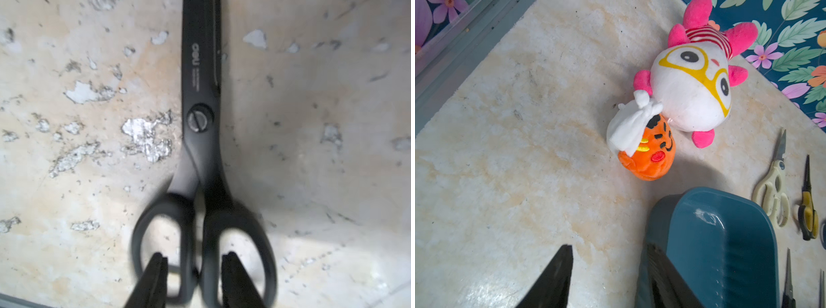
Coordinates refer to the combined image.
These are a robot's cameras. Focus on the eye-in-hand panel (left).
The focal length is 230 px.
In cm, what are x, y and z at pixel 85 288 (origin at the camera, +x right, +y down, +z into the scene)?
(-8.3, 8.6, 15.2)

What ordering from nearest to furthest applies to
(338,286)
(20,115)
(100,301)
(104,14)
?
(104,14) < (20,115) < (338,286) < (100,301)

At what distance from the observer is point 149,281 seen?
8.1 cm

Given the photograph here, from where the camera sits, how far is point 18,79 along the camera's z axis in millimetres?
91

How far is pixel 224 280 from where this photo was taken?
0.082 metres

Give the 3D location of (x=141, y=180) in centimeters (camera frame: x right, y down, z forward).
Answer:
(-3.1, 1.2, 10.7)

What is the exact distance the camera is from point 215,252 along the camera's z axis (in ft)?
0.310

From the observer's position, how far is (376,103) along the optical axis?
0.278ft

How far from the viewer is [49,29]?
3.18 inches

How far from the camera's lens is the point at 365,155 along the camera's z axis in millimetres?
93

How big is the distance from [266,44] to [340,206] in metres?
0.070

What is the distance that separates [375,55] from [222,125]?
0.176 ft

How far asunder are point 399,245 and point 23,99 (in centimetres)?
17.7

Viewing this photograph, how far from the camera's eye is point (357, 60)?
0.260ft

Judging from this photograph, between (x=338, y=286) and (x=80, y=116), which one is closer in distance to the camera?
(x=80, y=116)

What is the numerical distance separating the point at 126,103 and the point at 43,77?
3.9 centimetres

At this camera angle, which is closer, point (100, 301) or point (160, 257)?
point (160, 257)
